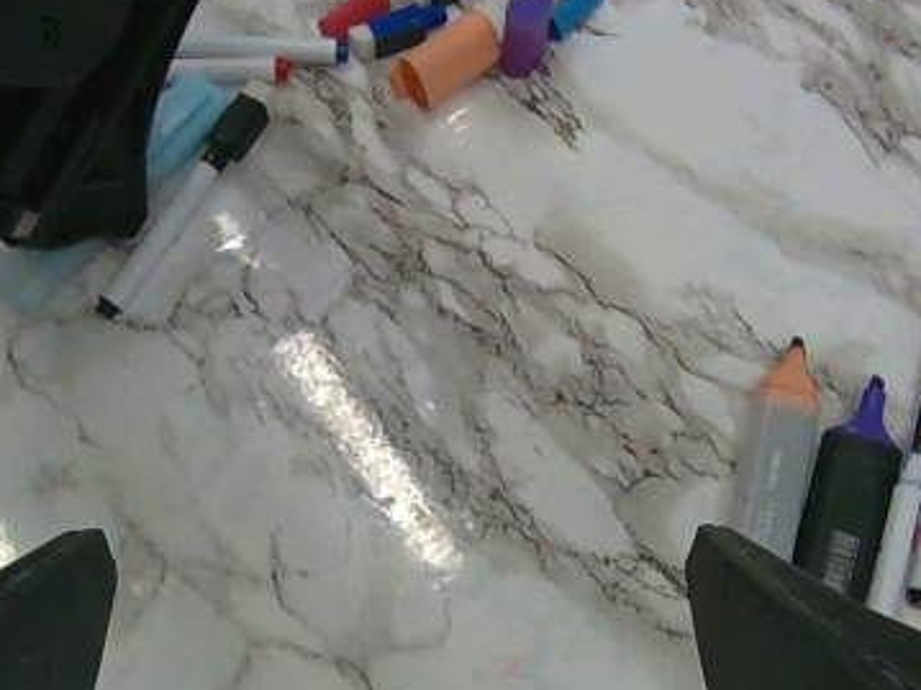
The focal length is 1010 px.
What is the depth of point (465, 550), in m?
0.35
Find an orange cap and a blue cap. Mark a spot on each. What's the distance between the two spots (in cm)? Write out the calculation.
Orange cap: pixel (463, 50), depth ≈ 39.6 cm
Blue cap: pixel (575, 6), depth ≈ 41.2 cm
Gap in the image plane ≈ 5.3 cm
Depth gap = 41.2 − 39.6 = 1.6 cm
Straight-line distance = √(gap in the image plane² + depth gap²) = √(5.3² + 1.6²) = 5.5 cm
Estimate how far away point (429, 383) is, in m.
0.37
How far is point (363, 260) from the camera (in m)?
0.39
